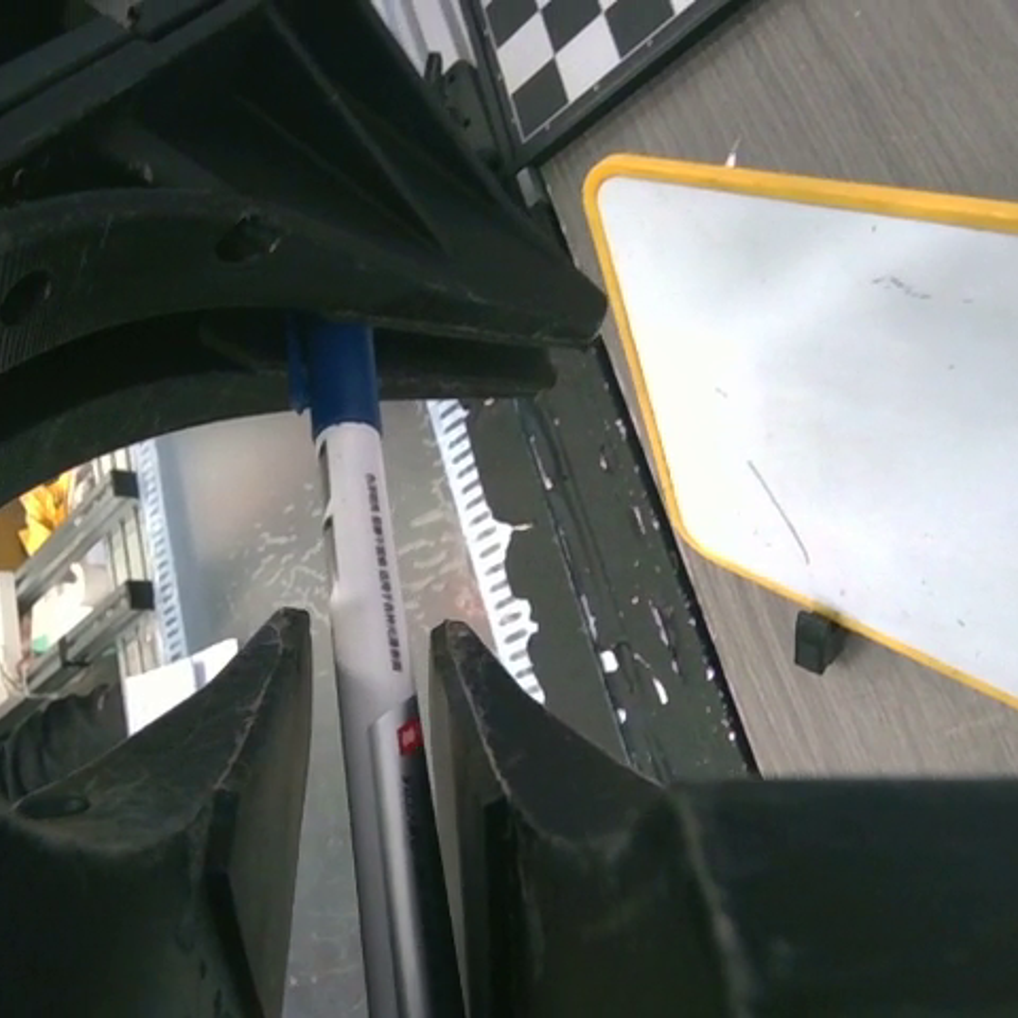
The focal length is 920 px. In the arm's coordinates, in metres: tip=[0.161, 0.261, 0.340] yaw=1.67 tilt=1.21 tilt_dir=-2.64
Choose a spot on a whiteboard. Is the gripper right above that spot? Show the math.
Whiteboard: at (983, 427)
Where the gripper would land: (369, 631)
Offset right in the picture: about 0.050 m
Offset up in the picture: about 0.063 m
Picture right, in the arm's axes = (cos(yaw), sin(yaw)) = (cos(1.67), sin(1.67)) = (-0.099, 0.995)
Picture up, in the arm's axes = (-sin(yaw), cos(yaw)) = (-0.995, -0.099)
Move = offset right * picture right + offset up * picture up = 0.050 * (-0.099, 0.995) + 0.063 * (-0.995, -0.099) = (-0.068, 0.044) m
New position = tip + move = (0.161, 0.261) + (-0.068, 0.044) = (0.093, 0.305) m
Distance to move = sqrt((-0.068)^2 + 0.044^2) = 0.081 m
Lined up (within 0.02 m)? 0.081 >= 0.02, so no
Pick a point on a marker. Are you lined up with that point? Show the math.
Marker: at (367, 552)
Where the gripper would land: (369, 631)
Offset right in the picture: about 0.017 m
Offset up in the picture: about 0.009 m
Picture right, in the arm's axes = (cos(yaw), sin(yaw)) = (cos(1.67), sin(1.67)) = (-0.099, 0.995)
Picture up, in the arm's axes = (-sin(yaw), cos(yaw)) = (-0.995, -0.099)
Move = offset right * picture right + offset up * picture up = 0.017 * (-0.099, 0.995) + 0.009 * (-0.995, -0.099) = (-0.011, 0.016) m
New position = tip + move = (0.161, 0.261) + (-0.011, 0.016) = (0.150, 0.277) m
Distance to move = sqrt((-0.011)^2 + 0.016^2) = 0.019 m
Lined up (within 0.02 m)? 0.019 < 0.02, so yes
